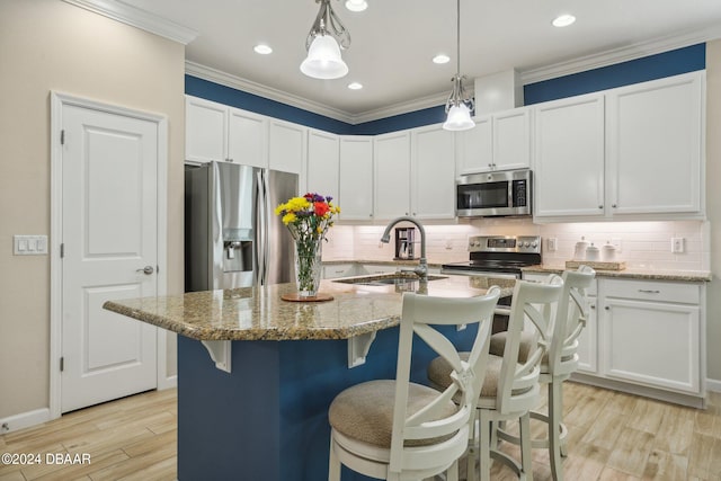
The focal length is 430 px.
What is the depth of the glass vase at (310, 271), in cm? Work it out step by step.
Endpoints: (308, 239), (308, 296)
Real span ≈ 23.5 cm
Span in pixels = 296 − 239 = 57 px
Depth = focal length × real span ÷ span in pixels = 430 × 23.5 ÷ 57 = 177.3 cm
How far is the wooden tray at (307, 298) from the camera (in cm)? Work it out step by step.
Endpoints: (280, 297), (333, 298)
Real span ≈ 22.4 cm
Span in pixels = √((333 − 280)² + (298 − 297)²) = 53 px
Depth = focal length × real span ÷ span in pixels = 430 × 22.4 ÷ 53 = 181.7 cm
